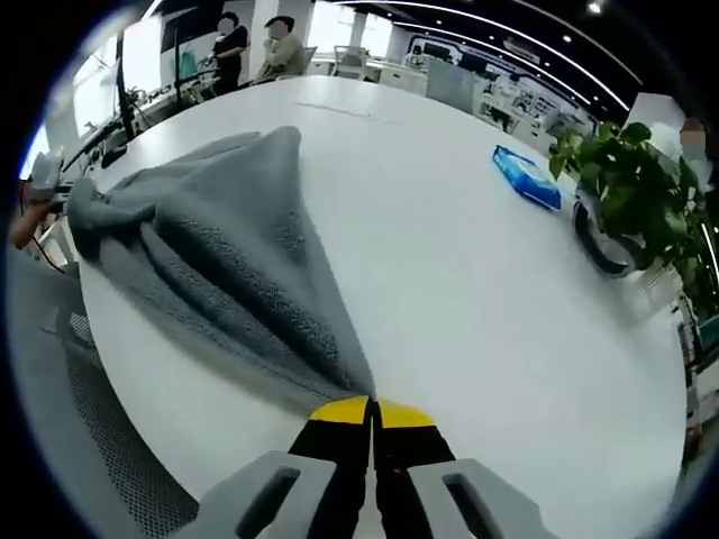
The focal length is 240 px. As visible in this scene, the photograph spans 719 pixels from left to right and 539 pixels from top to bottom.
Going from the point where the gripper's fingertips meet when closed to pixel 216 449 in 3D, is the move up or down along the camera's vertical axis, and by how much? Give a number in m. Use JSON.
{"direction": "down", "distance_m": 0.041}

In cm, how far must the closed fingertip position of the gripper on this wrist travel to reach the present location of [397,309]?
5.7

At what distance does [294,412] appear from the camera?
0.374 feet

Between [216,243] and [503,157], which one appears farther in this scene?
[503,157]

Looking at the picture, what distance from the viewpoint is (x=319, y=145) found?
11.72 inches

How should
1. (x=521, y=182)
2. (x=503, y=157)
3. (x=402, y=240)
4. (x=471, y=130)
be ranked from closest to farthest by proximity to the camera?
1. (x=402, y=240)
2. (x=521, y=182)
3. (x=503, y=157)
4. (x=471, y=130)

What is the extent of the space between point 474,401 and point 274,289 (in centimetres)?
14.8

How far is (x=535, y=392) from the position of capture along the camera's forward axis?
0.145 metres

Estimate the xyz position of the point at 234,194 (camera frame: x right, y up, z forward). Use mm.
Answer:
(-112, 77, 164)

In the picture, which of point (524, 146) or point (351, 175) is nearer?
point (351, 175)

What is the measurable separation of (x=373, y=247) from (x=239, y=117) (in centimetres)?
47.9

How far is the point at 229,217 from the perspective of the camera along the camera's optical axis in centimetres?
14.7

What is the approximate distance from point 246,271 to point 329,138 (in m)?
0.293

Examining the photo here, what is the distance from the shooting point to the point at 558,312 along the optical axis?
0.196 meters

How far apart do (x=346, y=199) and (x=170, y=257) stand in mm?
173

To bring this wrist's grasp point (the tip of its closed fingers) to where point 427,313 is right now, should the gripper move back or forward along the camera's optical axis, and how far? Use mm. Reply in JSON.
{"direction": "forward", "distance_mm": 43}

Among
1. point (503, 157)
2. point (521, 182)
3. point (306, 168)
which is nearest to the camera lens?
point (306, 168)

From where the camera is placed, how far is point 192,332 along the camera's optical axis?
120mm

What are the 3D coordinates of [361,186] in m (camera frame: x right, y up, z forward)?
(-0.009, 0.111, 0.247)

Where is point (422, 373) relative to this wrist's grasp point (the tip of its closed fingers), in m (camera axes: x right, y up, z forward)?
(0.024, -0.001, 0.017)

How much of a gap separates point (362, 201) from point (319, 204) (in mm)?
44

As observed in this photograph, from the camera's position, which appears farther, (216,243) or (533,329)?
(533,329)

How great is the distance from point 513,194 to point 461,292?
27.3 cm

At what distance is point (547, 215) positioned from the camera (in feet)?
1.059

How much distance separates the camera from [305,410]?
11.5cm

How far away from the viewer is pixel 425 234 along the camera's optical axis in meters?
0.219

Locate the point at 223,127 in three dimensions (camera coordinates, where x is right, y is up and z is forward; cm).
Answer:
(-29.5, 32.3, 32.9)
